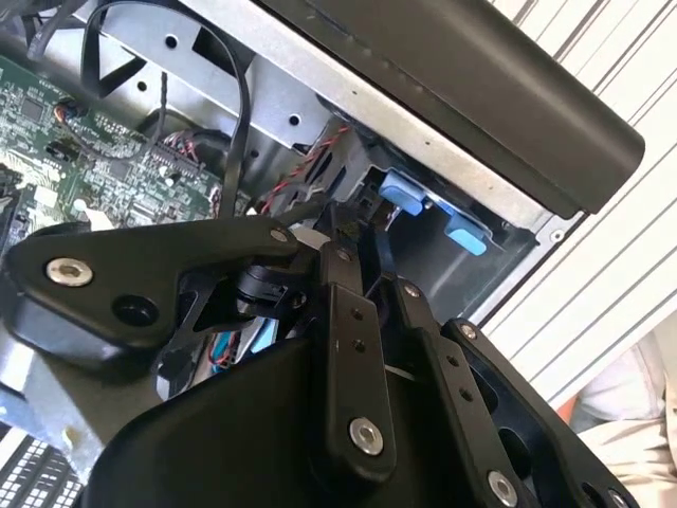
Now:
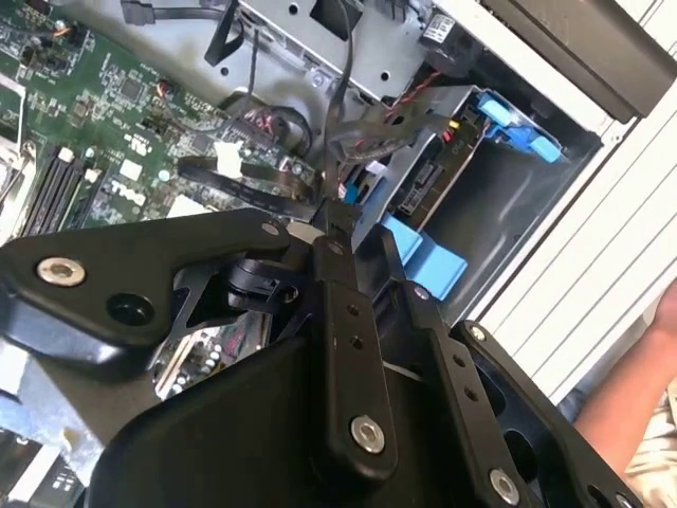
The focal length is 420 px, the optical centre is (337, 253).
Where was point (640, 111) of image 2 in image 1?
[586, 207]
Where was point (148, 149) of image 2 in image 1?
[62, 175]
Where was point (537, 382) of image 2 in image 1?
hidden
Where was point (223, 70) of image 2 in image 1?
[140, 85]
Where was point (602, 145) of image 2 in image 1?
[537, 243]
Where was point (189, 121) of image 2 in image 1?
[104, 144]
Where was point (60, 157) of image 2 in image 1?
out of view
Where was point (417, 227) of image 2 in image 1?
hidden
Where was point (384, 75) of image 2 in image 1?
[293, 119]
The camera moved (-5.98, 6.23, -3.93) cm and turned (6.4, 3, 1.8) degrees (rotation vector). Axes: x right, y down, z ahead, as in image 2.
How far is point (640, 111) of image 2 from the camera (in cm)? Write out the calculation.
Match in image 1: (586, 207)
Lens distortion: small
With the camera's turn undone = (586, 207) rotated by (-6.4, -3, -1.8) degrees = (555, 248)
Shift in y = 248 - 111 = 137 px
Pixels from centre = 248 - 253 = -5 px
Depth = (focal length * move down - pixels from centre * move ahead) / shift = (420 * 6.23 - (-5) * (-3.93)) / 137 = (2616.6 - 19.65) / 137 = 2596.95 / 137 = 19.0 cm
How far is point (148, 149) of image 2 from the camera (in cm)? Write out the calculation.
Match in image 1: (62, 175)
Lens distortion: small
With the camera's turn undone = (62, 175) rotated by (-6.4, -3, -1.8) degrees = (32, 230)
Shift in x = 32 - 148 = -116 px
Pixels from centre = 32 - 337 = -305 px
Depth = (focal length * move right - pixels from centre * move ahead) / shift = (420 * (-5.98) - (-305) * (-3.93)) / (-116) = (-2511.6 - 1198.65) / (-116) = -3710.25 / (-116) = 32.0 cm
